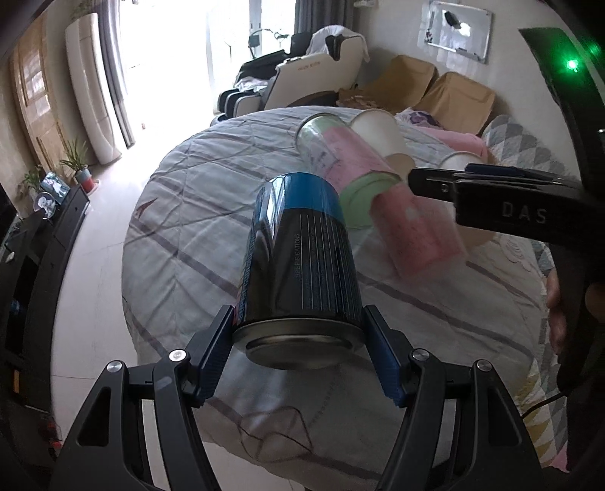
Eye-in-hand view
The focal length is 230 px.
From the viewpoint of this photo, the spot at pixel (117, 298) is 849 millimetres away.
The distance from the camera to the spot at pixel (223, 344) is 88 millimetres.
The spot at pixel (456, 146) is at a depth of 776 millimetres.
